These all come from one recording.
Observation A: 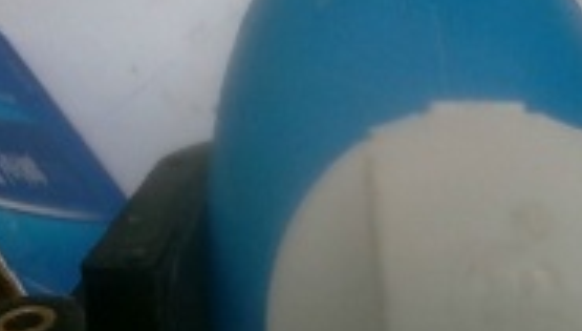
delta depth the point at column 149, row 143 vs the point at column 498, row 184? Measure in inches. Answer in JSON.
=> {"estimate_in": 14.4}
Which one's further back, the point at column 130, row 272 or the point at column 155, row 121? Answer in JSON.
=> {"estimate": "point at column 155, row 121"}
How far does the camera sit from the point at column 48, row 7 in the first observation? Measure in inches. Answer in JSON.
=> {"estimate_in": 17.2}
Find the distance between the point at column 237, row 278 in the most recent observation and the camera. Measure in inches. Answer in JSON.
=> {"estimate_in": 3.1}
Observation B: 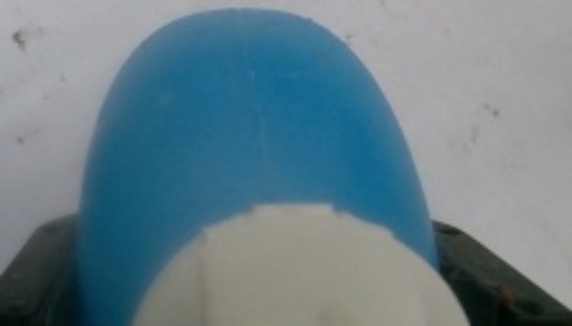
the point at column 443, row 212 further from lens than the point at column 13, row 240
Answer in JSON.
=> {"estimate": true}
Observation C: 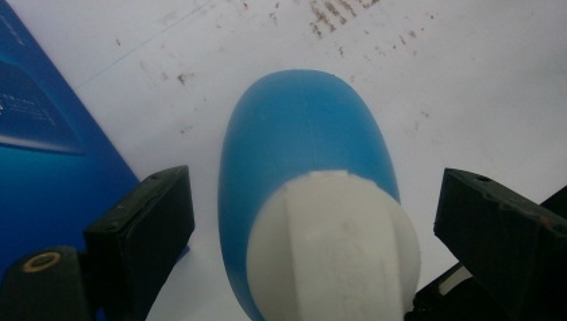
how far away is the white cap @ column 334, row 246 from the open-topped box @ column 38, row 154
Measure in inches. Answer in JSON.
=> {"estimate_in": 6.5}
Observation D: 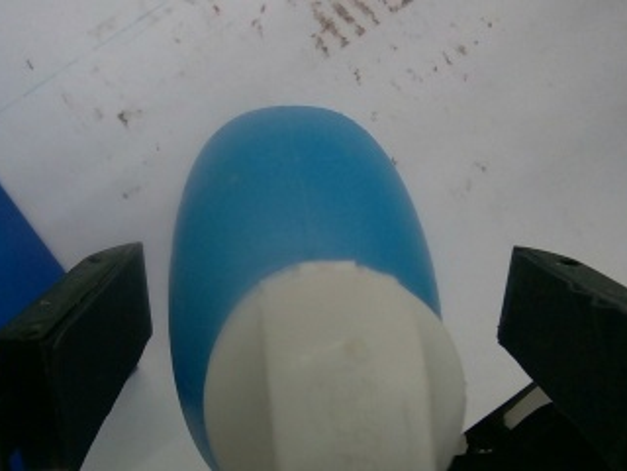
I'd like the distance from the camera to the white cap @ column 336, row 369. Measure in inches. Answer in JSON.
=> {"estimate_in": 1.8}
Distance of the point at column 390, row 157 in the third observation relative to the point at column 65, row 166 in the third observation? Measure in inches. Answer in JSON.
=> {"estimate_in": 9.0}
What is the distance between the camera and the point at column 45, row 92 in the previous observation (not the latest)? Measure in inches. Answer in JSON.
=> {"estimate_in": 7.5}
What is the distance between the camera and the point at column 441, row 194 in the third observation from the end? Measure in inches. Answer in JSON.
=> {"estimate_in": 10.0}
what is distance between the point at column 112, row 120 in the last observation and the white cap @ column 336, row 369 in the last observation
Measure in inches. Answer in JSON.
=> {"estimate_in": 8.9}
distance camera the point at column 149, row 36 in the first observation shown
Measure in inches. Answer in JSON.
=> {"estimate_in": 16.8}
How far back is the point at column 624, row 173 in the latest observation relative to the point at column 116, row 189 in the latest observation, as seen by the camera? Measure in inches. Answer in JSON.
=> {"estimate_in": 1.6}
